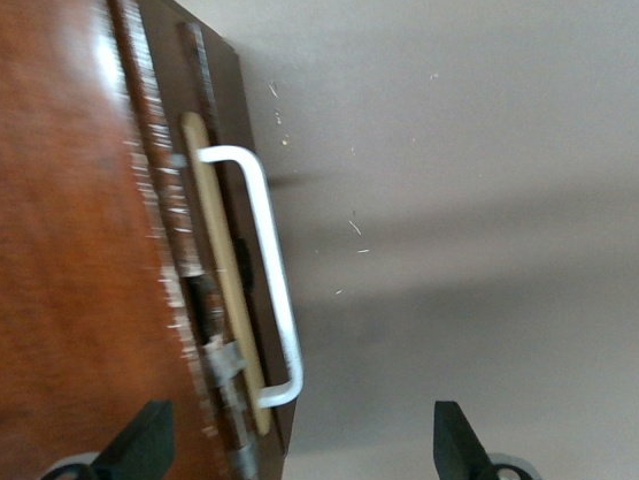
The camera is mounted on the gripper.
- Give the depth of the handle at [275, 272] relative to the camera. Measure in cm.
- Estimated at 26.6 centimeters.
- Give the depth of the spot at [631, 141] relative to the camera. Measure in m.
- Maybe 0.392 meters.
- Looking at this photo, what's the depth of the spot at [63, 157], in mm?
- The depth is 203 millimeters.
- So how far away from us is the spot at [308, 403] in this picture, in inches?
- Around 18.6 inches.
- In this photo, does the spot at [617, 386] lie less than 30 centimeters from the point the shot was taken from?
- No
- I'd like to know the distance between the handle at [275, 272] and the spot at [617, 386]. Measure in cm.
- They're about 40.9 centimeters apart.
